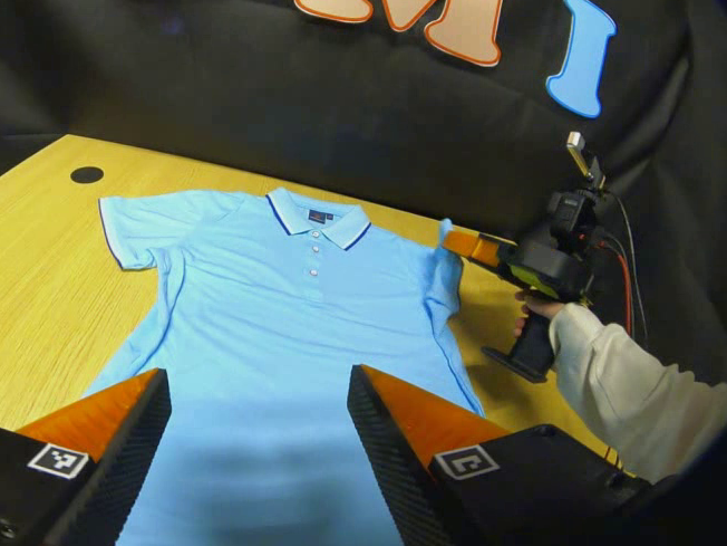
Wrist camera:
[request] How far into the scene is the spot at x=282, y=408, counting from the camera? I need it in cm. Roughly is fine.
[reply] 27 centimeters.
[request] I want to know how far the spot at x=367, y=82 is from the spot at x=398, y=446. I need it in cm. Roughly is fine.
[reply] 53 centimeters.
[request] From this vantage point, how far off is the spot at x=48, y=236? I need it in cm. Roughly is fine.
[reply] 29 centimeters.
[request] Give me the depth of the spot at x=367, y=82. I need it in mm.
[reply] 466 millimeters.
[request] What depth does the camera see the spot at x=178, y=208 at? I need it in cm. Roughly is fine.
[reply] 41 centimeters.
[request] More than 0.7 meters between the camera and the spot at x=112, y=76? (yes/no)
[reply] No.
